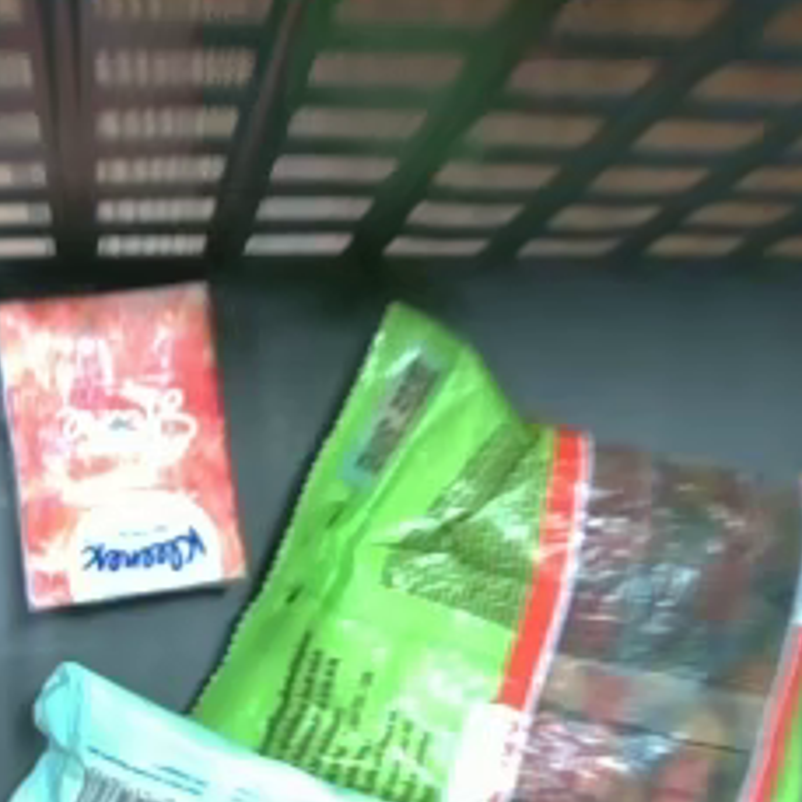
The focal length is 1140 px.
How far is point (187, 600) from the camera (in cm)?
29.9
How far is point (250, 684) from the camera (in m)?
0.29
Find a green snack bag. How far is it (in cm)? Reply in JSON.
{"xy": [537, 621], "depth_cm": 29.5}
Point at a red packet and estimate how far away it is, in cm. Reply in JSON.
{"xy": [110, 355], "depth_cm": 26.7}
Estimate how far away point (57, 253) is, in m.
0.27
